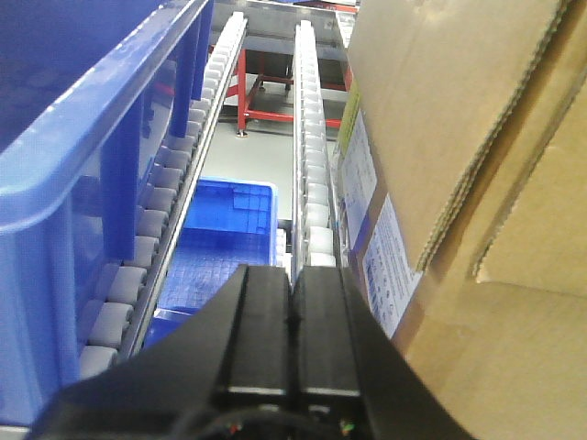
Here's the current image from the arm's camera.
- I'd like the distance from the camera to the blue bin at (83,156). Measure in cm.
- 14.8 cm
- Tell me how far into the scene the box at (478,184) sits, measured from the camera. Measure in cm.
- 15.4 cm
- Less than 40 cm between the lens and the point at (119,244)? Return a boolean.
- true
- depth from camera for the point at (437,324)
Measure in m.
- 0.182 m
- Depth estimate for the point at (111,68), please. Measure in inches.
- 8.0 in
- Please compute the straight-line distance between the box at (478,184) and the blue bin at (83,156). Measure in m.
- 0.133 m
